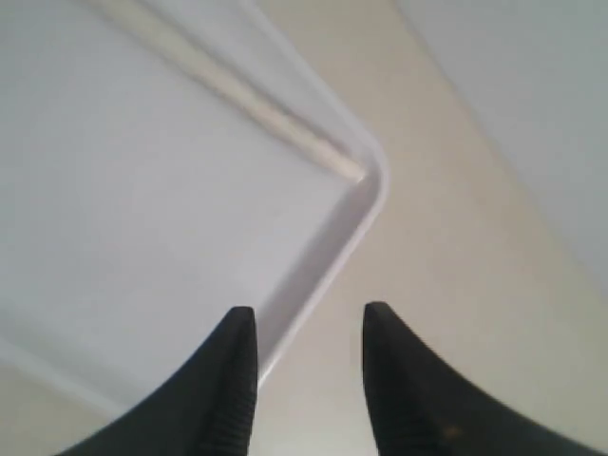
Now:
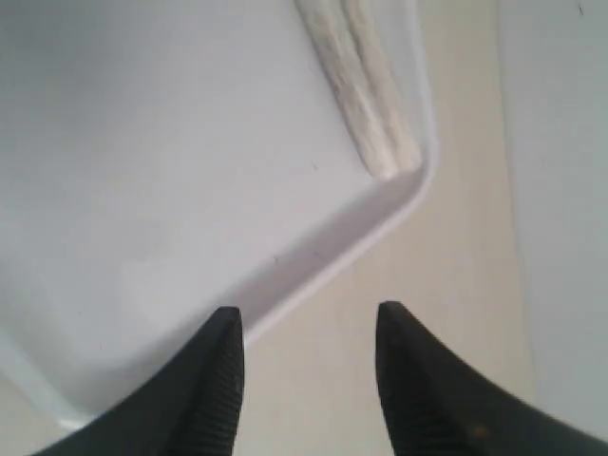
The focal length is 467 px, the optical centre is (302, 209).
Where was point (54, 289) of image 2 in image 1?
[113, 383]
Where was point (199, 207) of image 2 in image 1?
[196, 289]
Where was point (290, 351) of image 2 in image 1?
[314, 364]
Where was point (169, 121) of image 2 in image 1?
[149, 241]
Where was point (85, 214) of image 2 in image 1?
[115, 327]
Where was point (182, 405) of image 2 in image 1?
on the gripper
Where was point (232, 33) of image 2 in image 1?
[173, 160]
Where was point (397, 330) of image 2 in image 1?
on the gripper
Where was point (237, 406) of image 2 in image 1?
on the gripper
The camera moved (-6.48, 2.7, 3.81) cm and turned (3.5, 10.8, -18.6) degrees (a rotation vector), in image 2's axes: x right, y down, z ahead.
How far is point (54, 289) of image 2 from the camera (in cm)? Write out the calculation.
Match in image 1: (113, 383)
Lens distortion: small
With the camera's turn undone = (113, 383) rotated by (-3.5, -10.8, 18.6) degrees = (-64, 343)
Shift in x = -64 − 54 = -118 px
Pixels from centre = -64 − 302 = -366 px
Depth = (focal length × move right − pixels from centre × move ahead) ÷ shift = (467 × (-6.48) − (-366) × 3.81) ÷ (-118) = (-3026.16 − (-1394.46)) ÷ (-118) = -1631.7 ÷ (-118) = 13.8 cm
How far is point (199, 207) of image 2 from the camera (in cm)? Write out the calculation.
Match in image 1: (196, 289)
Lens distortion: small
With the camera's turn undone = (196, 289) rotated by (-3.5, -10.8, 18.6) degrees = (71, 269)
Shift in x = 71 − 199 = -128 px
Pixels from centre = 71 − 302 = -231 px
Depth = (focal length × move right − pixels from centre × move ahead) ÷ shift = (467 × (-6.48) − (-231) × 3.81) ÷ (-128) = (-3026.16 − (-880.11)) ÷ (-128) = -2146.05 ÷ (-128) = 16.8 cm
